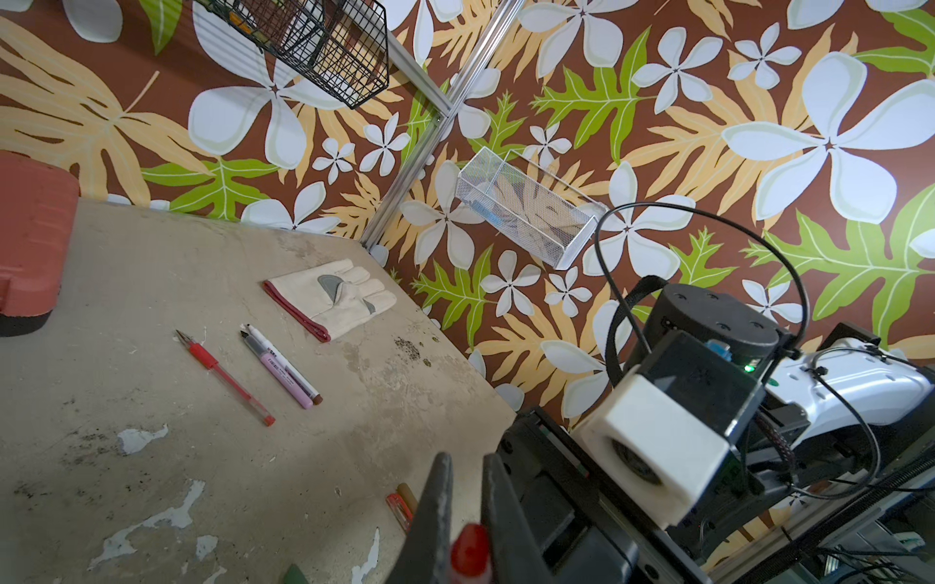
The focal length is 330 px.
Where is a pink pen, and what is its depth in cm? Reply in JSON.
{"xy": [268, 359], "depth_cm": 38.4}
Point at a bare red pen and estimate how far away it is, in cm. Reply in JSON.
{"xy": [196, 349], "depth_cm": 33.9}
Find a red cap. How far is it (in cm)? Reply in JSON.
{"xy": [472, 544], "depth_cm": 7.0}
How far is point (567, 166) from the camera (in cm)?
70.9
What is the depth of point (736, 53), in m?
0.58
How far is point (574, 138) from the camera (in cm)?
70.1
